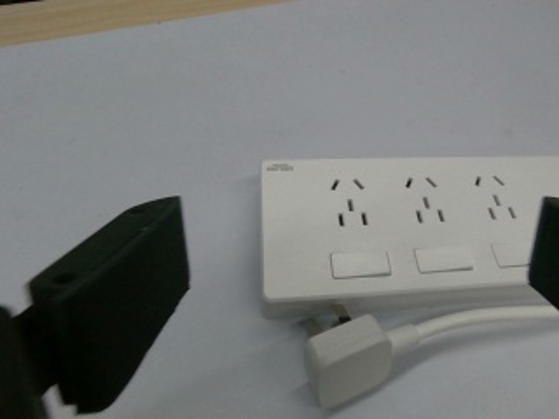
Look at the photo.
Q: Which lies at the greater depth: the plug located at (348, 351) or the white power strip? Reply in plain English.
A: The white power strip.
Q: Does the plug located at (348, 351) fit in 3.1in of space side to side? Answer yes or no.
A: yes
